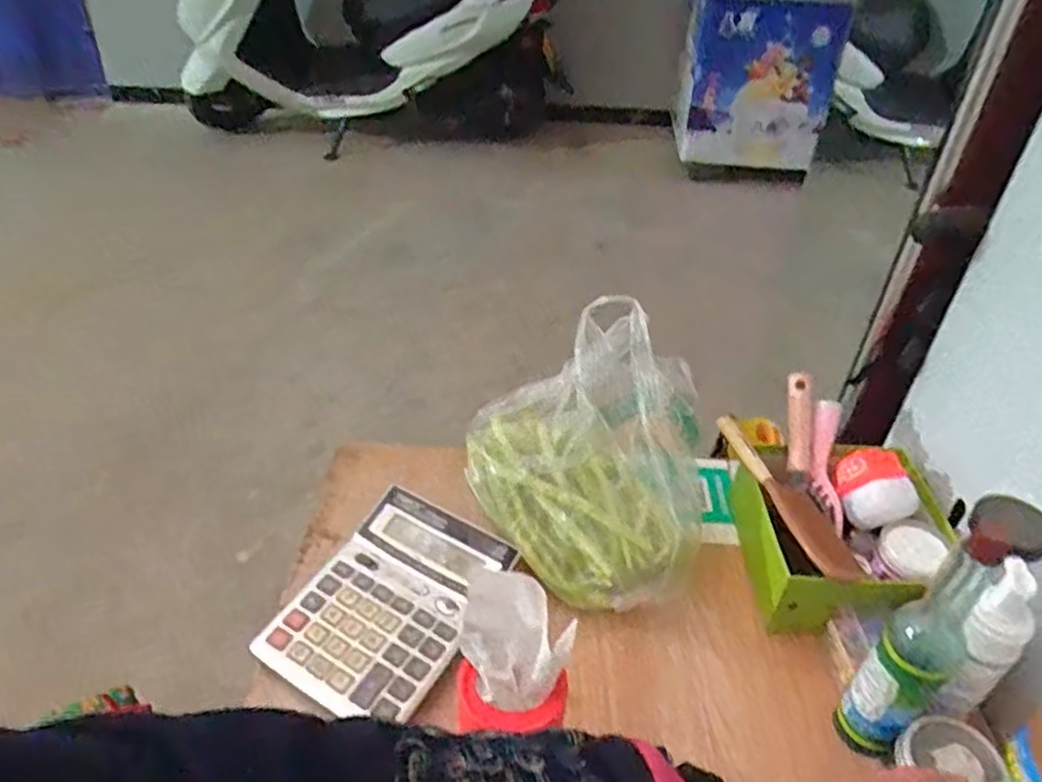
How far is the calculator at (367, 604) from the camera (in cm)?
63.6
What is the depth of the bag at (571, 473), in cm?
69.0
